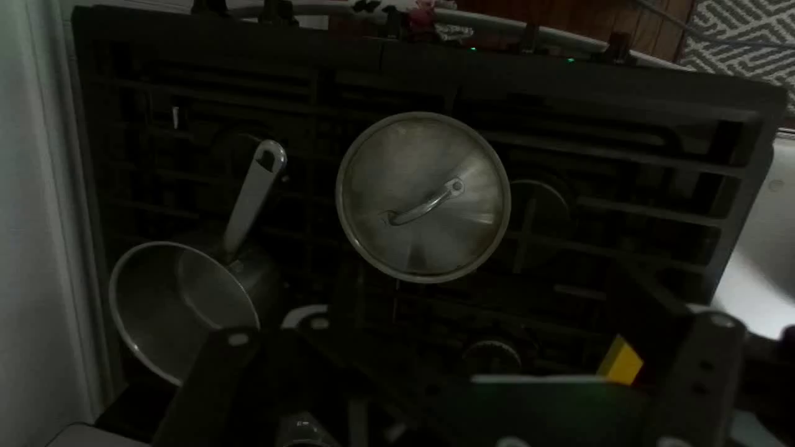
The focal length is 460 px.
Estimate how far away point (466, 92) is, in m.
0.462
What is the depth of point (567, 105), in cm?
45.0
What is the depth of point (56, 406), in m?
0.716
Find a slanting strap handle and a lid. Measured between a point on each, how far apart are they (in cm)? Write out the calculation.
Slanting strap handle: pixel (427, 208), depth ≈ 46.9 cm
Lid: pixel (412, 177), depth ≈ 49.7 cm
Offset across the image ≈ 3.7 cm
Depth offset = 49.7 - 46.9 = 2.8 cm
Straight-line distance = √(offset across the image² + depth offset²) = √(3.7² + 2.8²) = 4.6 cm
